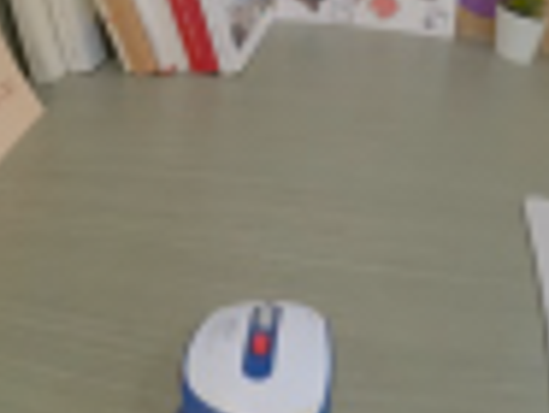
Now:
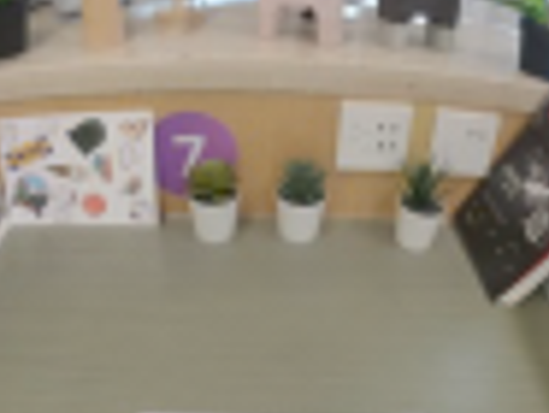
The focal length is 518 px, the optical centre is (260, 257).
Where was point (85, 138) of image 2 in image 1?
out of view
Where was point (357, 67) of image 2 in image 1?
out of view
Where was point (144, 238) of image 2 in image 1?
[438, 49]
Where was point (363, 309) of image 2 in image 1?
out of view
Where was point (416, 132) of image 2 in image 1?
out of view
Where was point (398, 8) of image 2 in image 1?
out of view
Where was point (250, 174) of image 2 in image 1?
out of view
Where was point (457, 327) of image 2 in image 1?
out of view
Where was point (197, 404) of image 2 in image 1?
out of view
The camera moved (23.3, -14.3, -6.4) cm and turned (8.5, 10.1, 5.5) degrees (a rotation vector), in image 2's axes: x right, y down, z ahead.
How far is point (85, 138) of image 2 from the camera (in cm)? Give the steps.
Same point in image 1: out of view, so can't triangulate
Depth: about 60.1 cm
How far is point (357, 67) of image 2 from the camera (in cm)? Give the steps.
Same point in image 1: out of view, so can't triangulate
Depth: about 56.1 cm
